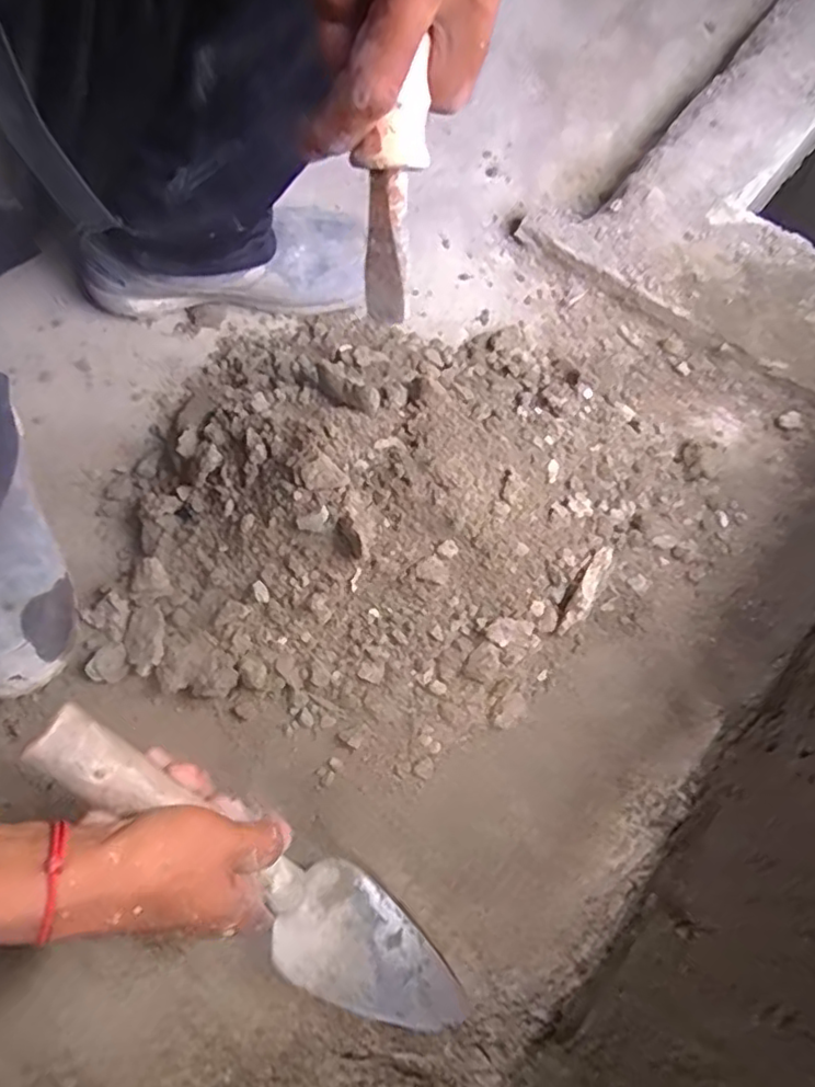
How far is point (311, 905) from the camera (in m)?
0.368
